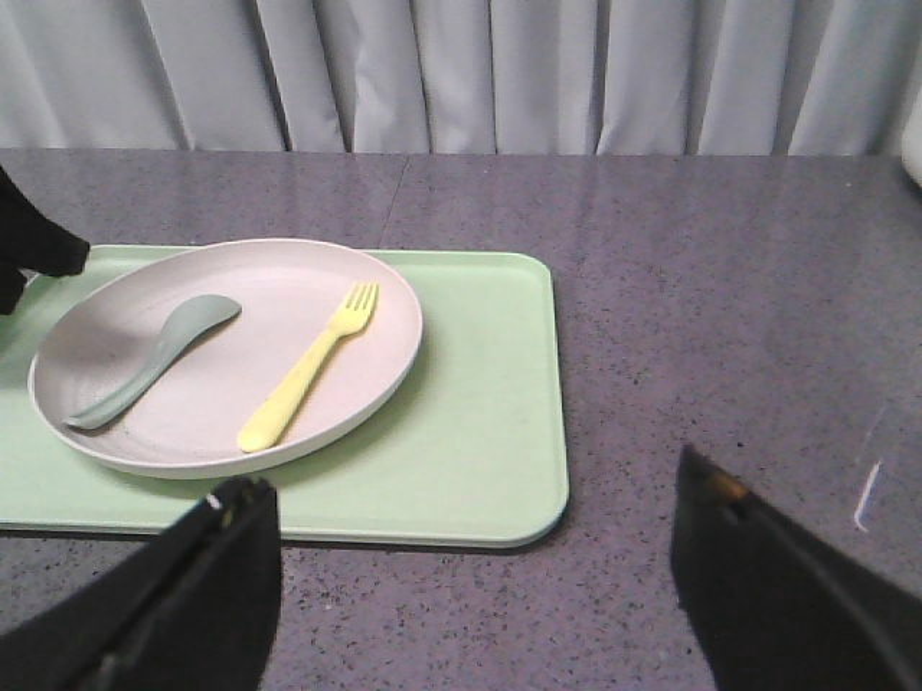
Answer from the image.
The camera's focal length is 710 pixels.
Does the end effector need a leftward or rightward shift to align with the small pale yellow plastic fork seen at (264, 428)? Return JSON.
Answer: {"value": "left"}
how far forward along the gripper's axis is the small pale yellow plastic fork seen at (264, 428) relative to the finger tips
(Unit: cm) Return JSON.
Answer: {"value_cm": 25.2}
